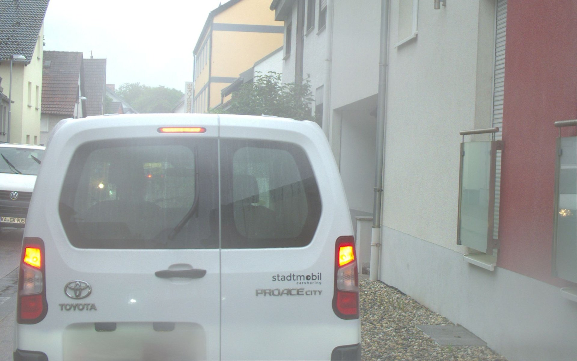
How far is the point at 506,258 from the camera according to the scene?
8579 millimetres

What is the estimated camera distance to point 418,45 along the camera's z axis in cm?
1242

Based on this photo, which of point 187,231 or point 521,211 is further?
point 521,211

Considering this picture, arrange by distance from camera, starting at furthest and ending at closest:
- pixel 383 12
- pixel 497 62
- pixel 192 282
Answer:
1. pixel 383 12
2. pixel 497 62
3. pixel 192 282

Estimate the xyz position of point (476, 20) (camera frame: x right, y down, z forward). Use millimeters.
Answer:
(1795, -1465, 9715)

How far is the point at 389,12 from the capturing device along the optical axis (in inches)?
580

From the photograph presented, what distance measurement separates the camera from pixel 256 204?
5012 mm

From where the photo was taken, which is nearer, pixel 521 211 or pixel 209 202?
pixel 209 202

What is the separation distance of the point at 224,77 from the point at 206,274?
4962cm

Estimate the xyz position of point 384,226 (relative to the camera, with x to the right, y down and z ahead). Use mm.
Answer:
(1311, 663, 13843)

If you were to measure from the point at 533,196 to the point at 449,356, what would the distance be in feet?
4.99

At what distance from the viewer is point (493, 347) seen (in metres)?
8.78

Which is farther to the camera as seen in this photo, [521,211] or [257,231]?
[521,211]

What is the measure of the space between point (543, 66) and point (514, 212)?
1.28 m

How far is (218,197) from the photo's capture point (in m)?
5.01

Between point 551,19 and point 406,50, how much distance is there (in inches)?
219

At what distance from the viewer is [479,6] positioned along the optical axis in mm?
9706

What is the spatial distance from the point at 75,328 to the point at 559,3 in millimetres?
4400

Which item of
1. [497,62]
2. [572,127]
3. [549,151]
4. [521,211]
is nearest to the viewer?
[572,127]

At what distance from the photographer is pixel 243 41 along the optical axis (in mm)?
54203

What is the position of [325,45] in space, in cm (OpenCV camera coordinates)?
(86, -285, 2256)

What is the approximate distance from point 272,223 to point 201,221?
0.35 meters

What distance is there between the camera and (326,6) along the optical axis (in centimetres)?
2274
